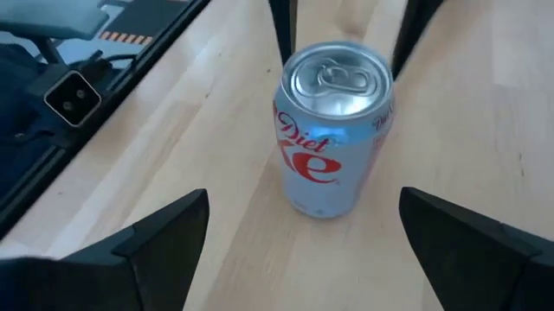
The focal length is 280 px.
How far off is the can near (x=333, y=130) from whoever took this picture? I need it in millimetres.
It's roughly 130 millimetres from the lens.
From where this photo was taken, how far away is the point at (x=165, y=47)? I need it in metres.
Close to 0.365 metres.
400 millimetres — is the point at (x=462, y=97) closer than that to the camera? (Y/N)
Y.
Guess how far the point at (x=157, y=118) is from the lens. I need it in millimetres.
Looks like 294 millimetres.
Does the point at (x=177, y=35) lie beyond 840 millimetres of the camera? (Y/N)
N.
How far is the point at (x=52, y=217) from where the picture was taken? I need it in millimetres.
Depth: 241 millimetres.
